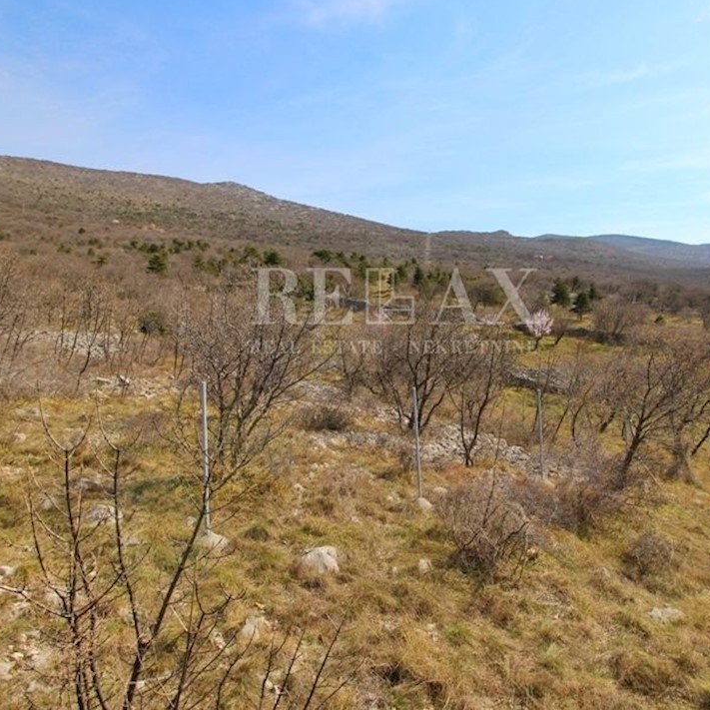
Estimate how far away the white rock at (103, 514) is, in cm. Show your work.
Endpoints: (85, 518), (116, 511)
Actual span ≈ 31.3 cm
Span in pixels = sqrt((116 - 85)^2 + (518 - 511)^2) = 32 px
Focal length ≈ 510 px
Distance from the camera = focal length * actual span / span in pixels = 510 * 31.3 / 32 = 498.8 cm
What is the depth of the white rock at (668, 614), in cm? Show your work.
Endpoints: (648, 612), (683, 617)
Actual span ≈ 37.0 cm
Span in pixels = sqrt((683 - 648)^2 + (617 - 612)^2) = 35 px
Distance from the camera = focal length * actual span / span in pixels = 510 * 37.0 / 35 = 539.1 cm
